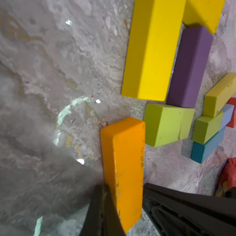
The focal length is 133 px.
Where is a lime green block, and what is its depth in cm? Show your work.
Location: (165, 124)
Edge pixels: (165, 144), (170, 105)
Apparent span = sqrt((170 - 165)^2 + (144 - 105)^2) = 39 px
Actual span ≈ 3.0 cm
Depth = focal length * actual span / apparent span = 133 * 3.0 / 39 = 10.2 cm
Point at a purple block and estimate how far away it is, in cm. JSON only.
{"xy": [190, 67], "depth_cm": 10.8}
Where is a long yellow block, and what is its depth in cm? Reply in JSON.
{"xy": [149, 51], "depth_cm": 7.3}
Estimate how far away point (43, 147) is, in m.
0.065
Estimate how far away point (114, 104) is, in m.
0.087
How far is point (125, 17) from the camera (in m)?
0.076
